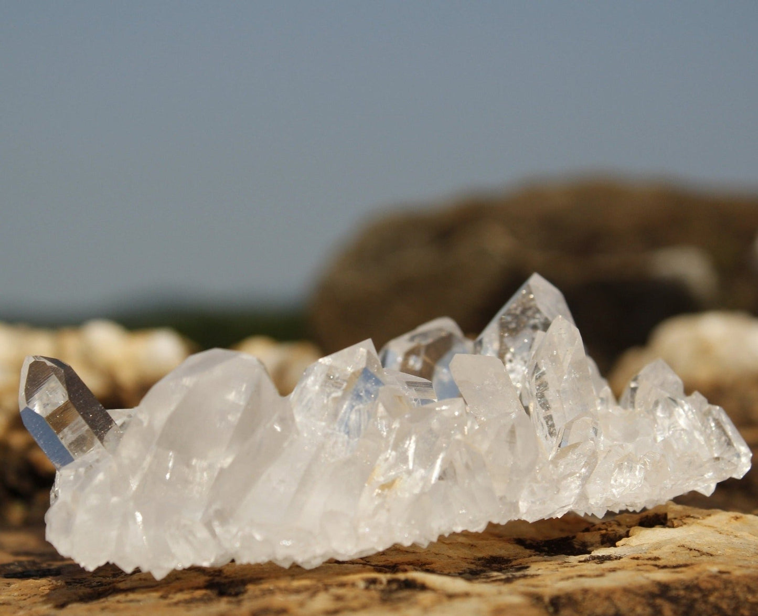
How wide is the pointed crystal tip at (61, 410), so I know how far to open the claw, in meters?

0.011 m

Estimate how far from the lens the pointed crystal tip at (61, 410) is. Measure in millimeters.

165 mm

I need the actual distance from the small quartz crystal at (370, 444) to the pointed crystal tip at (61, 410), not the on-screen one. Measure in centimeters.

4.5 cm

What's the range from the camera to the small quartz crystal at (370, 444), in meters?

0.161 m

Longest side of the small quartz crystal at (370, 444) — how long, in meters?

0.095 m

